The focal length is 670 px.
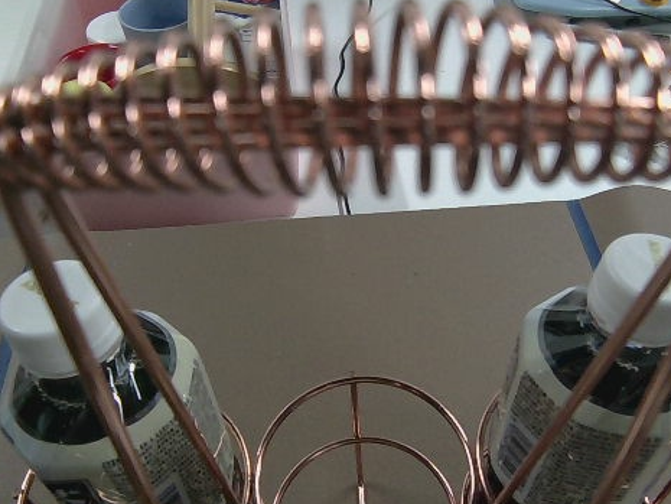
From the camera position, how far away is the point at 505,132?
0.247 ft

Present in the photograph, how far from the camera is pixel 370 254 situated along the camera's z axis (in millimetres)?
482

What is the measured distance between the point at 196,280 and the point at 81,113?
15.80 inches

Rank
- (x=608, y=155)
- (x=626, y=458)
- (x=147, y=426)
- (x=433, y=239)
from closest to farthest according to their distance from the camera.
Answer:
(x=608, y=155) → (x=626, y=458) → (x=147, y=426) → (x=433, y=239)

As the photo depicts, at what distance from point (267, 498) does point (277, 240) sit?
0.631 feet

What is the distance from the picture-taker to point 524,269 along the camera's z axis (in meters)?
0.468

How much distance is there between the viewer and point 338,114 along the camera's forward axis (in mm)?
76

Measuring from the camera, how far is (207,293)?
464mm

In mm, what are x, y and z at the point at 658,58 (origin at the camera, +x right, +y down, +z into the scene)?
(36, -22, 74)

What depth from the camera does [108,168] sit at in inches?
3.14

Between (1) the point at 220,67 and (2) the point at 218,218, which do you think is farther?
(2) the point at 218,218

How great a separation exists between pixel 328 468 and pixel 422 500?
0.180 feet

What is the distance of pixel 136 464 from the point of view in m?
0.131

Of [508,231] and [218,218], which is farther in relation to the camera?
[218,218]

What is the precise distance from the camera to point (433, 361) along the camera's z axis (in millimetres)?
421

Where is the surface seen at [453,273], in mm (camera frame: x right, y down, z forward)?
(83, 15, 467)

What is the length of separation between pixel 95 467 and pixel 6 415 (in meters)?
0.033

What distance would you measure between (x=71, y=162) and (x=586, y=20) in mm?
885

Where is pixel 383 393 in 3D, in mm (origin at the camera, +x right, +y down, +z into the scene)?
(29, 86, 407)

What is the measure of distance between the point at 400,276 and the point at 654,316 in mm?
283

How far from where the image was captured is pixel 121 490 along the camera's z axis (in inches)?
8.35

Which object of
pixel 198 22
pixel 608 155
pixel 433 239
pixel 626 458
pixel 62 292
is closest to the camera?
pixel 608 155

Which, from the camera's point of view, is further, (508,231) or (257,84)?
(508,231)
